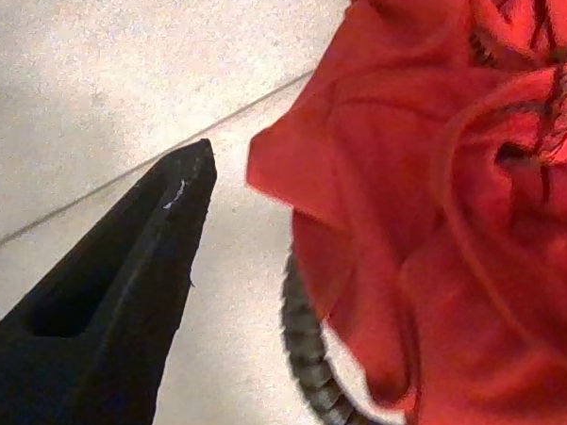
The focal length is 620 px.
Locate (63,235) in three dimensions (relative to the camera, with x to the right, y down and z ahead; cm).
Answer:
(-24.9, 2.5, 75.0)

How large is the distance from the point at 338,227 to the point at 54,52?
637mm

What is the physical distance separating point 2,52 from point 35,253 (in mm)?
235

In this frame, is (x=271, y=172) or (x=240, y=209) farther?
(x=240, y=209)

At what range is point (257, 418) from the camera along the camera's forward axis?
727 millimetres

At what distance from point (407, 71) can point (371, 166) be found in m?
0.03

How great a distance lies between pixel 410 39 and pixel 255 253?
498 mm

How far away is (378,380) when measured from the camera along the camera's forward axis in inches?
6.98

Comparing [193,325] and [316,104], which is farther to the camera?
[193,325]

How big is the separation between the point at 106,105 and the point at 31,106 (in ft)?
0.31

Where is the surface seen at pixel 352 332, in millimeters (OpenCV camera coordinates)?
(21, 35, 181)

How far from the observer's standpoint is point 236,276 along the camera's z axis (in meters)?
0.69

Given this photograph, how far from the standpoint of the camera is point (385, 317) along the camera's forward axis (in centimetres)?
17.6

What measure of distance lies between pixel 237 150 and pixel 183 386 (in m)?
0.29

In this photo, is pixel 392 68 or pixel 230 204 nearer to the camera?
pixel 392 68

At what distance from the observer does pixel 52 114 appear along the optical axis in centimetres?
74.1

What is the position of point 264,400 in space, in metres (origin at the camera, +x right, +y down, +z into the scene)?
(-0.020, 0.216, 0.718)

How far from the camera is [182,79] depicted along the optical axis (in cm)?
68.2

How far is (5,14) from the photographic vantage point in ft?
2.45

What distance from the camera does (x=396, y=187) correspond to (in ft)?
0.60

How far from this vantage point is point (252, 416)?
0.73 meters
